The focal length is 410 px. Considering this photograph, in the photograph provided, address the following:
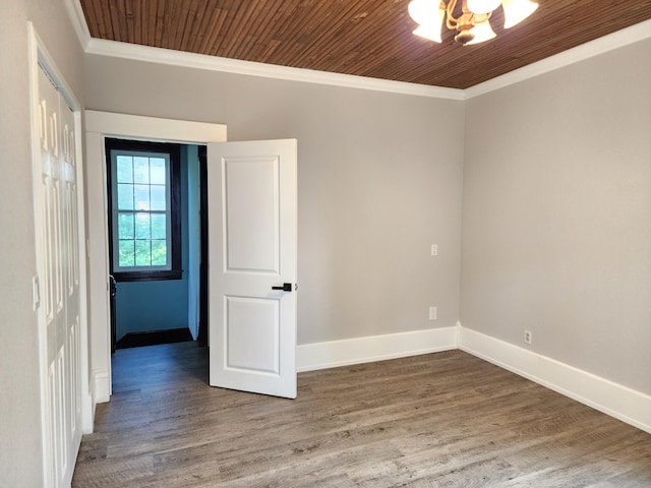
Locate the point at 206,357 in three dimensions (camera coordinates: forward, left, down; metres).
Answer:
(4.12, 1.19, 1.14)

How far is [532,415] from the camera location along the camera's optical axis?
299 centimetres

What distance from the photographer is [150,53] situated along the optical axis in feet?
10.3

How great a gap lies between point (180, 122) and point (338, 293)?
2.03 meters

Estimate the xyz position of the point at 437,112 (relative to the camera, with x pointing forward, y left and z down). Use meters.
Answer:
(4.20, -1.15, -1.35)

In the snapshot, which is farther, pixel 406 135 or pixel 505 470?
pixel 406 135

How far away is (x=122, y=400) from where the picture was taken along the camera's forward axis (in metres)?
3.16

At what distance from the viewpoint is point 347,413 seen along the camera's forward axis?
301 centimetres

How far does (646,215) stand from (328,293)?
2.50 metres

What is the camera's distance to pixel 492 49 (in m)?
3.11

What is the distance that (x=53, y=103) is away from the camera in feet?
6.21

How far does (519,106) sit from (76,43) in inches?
137

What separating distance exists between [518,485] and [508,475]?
9 cm

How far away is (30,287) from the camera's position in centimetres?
138

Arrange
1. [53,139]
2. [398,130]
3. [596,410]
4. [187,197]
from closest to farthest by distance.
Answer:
[53,139] → [596,410] → [398,130] → [187,197]

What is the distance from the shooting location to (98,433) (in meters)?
2.68

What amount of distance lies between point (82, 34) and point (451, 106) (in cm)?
330

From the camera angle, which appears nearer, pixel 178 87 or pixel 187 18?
pixel 187 18

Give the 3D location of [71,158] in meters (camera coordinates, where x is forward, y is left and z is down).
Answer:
(2.37, 1.47, -0.50)

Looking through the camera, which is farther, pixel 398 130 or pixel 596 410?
pixel 398 130

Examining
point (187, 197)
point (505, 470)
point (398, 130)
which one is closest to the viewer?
point (505, 470)

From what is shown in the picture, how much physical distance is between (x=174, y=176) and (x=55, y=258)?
163 inches

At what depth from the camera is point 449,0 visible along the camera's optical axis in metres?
2.33
